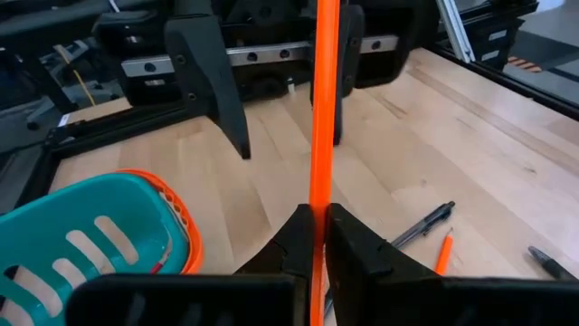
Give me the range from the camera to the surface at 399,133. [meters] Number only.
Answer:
0.417
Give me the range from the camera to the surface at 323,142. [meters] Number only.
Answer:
0.096
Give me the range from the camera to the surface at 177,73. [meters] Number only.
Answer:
0.158
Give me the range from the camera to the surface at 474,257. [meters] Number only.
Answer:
0.273
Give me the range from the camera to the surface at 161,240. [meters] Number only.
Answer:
0.322
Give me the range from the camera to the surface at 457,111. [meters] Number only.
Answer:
0.436
